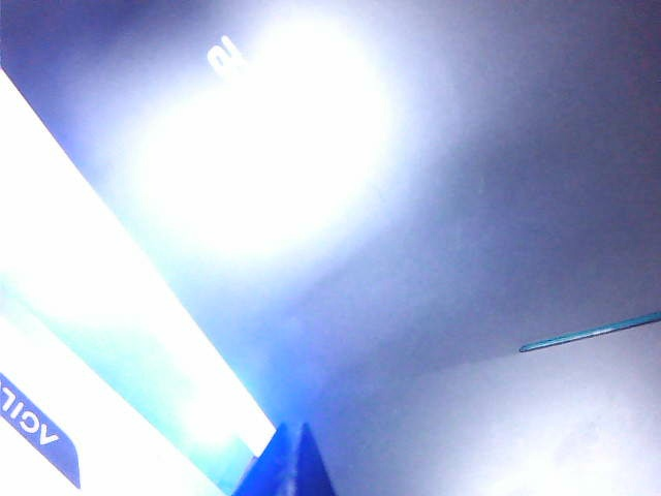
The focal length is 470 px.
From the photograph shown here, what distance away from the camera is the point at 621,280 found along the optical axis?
13.9cm

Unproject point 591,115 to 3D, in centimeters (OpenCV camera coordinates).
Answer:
(7.1, -3.7, 13.2)

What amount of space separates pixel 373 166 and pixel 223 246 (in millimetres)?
58

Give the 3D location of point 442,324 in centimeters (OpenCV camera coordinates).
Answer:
(3.4, 2.5, 15.2)

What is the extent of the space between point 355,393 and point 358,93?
98 millimetres

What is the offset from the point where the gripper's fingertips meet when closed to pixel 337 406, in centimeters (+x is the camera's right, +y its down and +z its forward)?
(0.9, 1.8, 6.6)

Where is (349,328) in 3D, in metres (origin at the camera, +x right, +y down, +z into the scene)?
(0.004, 0.027, 0.157)

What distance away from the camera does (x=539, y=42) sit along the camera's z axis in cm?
13.1

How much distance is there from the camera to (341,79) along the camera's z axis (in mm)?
143

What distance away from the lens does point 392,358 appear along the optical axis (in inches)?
6.14

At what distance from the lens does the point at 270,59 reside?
147 mm

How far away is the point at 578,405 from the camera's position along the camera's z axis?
0.148 metres

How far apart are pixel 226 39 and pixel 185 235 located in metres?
0.066

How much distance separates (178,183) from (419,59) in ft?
0.290

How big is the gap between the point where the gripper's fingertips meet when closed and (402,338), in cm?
6.7

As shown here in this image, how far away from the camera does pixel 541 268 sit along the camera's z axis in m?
0.143

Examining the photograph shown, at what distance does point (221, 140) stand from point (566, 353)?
0.422 feet

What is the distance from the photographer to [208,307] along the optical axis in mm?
167

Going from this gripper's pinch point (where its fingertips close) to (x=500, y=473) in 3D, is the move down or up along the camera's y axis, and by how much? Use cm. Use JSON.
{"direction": "down", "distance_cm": 3.8}

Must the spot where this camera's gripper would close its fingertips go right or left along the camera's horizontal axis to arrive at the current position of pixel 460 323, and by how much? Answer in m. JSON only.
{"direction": "right", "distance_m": 0.049}

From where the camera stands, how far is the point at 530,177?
0.138 m

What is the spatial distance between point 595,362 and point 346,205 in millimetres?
90
